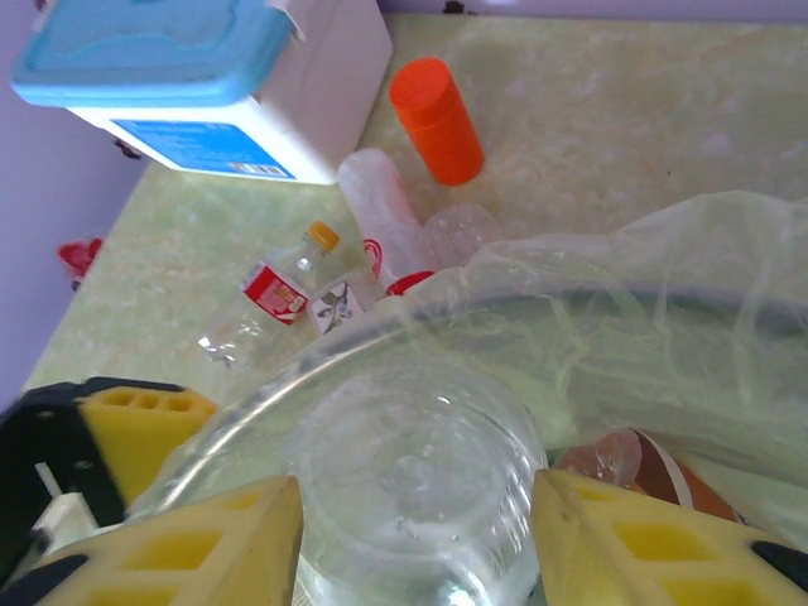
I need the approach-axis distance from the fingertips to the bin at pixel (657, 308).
0.8 in
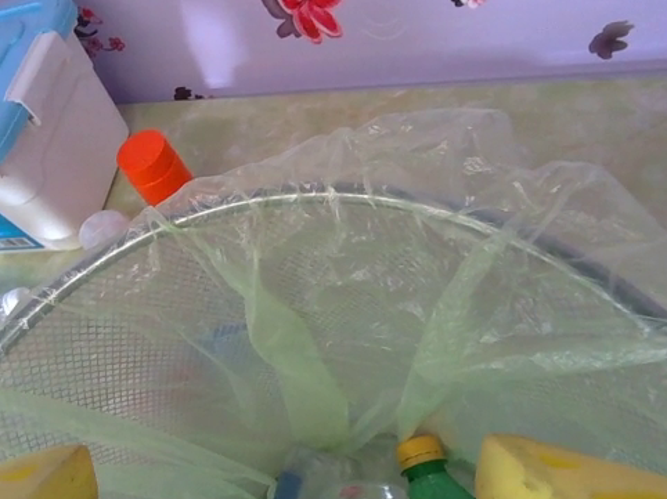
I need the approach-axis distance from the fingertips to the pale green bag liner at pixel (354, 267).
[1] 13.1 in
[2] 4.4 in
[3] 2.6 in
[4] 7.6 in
[2]
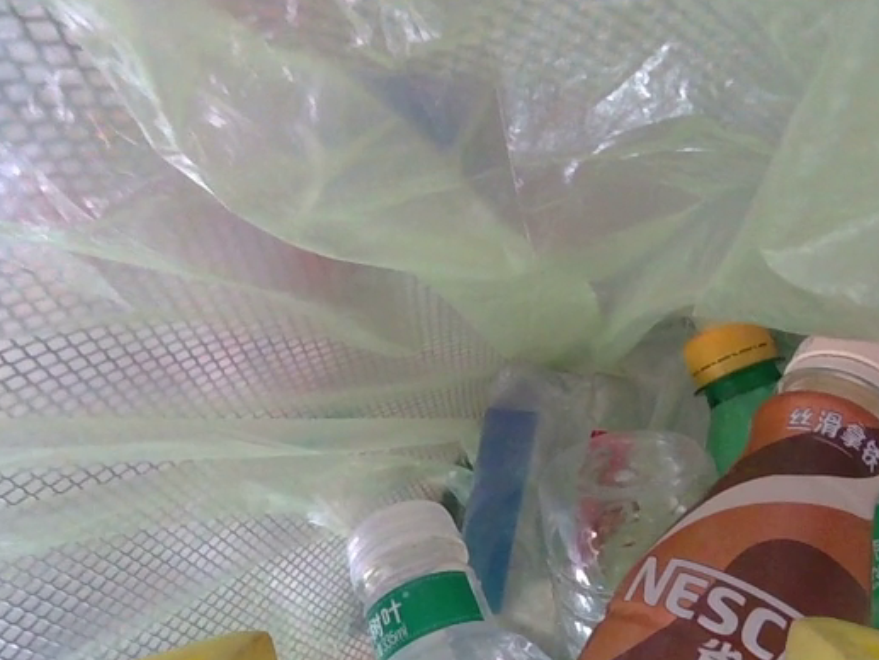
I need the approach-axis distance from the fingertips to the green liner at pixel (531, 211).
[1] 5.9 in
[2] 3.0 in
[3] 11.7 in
[2]
